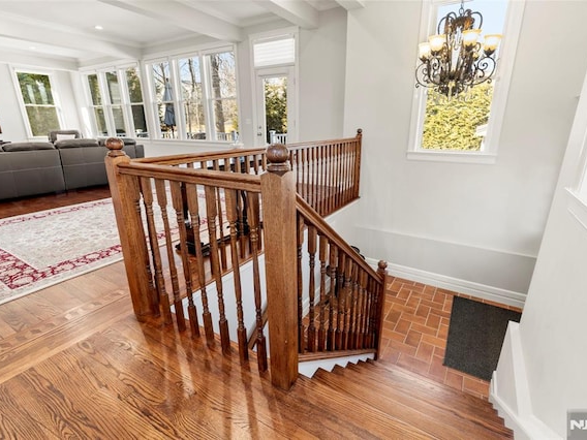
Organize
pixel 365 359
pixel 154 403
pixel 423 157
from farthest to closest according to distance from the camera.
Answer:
1. pixel 423 157
2. pixel 365 359
3. pixel 154 403

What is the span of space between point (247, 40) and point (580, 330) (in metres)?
5.85

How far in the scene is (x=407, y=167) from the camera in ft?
12.2

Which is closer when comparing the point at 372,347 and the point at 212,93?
the point at 372,347

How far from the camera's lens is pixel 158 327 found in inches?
67.8

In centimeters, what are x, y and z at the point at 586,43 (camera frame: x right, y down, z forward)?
(270, -162, 258)

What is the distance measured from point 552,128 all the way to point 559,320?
2.50 metres

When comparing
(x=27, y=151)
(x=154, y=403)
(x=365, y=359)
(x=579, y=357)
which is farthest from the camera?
(x=27, y=151)

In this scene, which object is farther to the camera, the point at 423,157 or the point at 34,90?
the point at 34,90

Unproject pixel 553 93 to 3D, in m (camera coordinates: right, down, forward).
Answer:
(2.58, -1.25, 2.78)

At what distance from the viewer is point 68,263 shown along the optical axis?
2.65 metres

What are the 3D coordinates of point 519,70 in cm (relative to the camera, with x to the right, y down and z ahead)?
(231, -153, 288)

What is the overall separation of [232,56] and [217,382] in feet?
19.5

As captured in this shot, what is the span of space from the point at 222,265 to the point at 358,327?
117 centimetres

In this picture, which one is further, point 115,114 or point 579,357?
point 115,114

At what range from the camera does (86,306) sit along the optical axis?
6.61 ft

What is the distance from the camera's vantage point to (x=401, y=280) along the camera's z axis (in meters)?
4.02

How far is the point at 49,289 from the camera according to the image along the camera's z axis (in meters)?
2.24

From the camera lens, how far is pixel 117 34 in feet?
20.5

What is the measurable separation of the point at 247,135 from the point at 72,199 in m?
3.16

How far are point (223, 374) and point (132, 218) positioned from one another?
36.9 inches

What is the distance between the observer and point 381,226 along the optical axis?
4127 mm

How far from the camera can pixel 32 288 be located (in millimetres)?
2243
